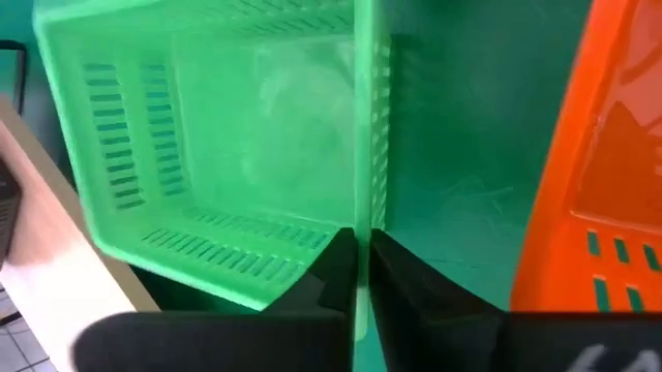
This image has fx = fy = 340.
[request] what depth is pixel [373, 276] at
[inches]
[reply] Roughly 3.8 in from the viewpoint.
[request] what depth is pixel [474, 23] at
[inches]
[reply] Roughly 4.7 in from the viewpoint.
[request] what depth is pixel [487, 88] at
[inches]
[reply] Roughly 4.8 in from the viewpoint.
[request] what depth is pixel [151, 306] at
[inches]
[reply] Roughly 8.3 in from the viewpoint.
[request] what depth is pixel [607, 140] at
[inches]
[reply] Roughly 4.2 in from the viewpoint.
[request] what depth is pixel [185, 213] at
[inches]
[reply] Roughly 7.9 in from the viewpoint.
